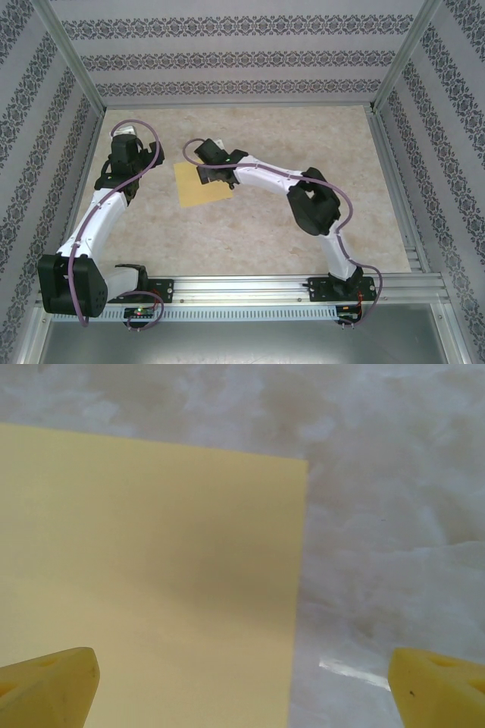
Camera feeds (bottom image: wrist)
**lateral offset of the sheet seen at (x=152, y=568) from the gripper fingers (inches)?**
2.0 inches left

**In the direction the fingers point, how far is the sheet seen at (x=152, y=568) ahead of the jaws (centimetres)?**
7.7 centimetres

